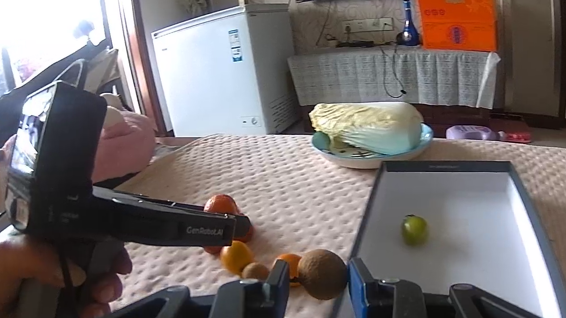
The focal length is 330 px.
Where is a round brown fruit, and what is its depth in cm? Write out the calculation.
Pixel: (322, 269)
Edge pixels: (322, 249), (322, 300)
Size in the image = 300 − 249 = 51 px
Physical size ≈ 2.2 cm
Depth = focal length × physical size ÷ size in the image = 330 × 2.2 ÷ 51 = 14.2 cm
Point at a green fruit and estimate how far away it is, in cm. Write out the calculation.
Pixel: (414, 228)
Edge pixels: (414, 215), (414, 245)
Size in the image = 245 − 215 = 30 px
Physical size ≈ 3.0 cm
Depth = focal length × physical size ÷ size in the image = 330 × 3.0 ÷ 30 = 33.0 cm
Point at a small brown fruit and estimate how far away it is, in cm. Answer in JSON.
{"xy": [252, 269], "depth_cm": 30.1}
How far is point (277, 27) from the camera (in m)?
1.985
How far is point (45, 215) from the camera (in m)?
0.116
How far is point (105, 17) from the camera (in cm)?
180.3
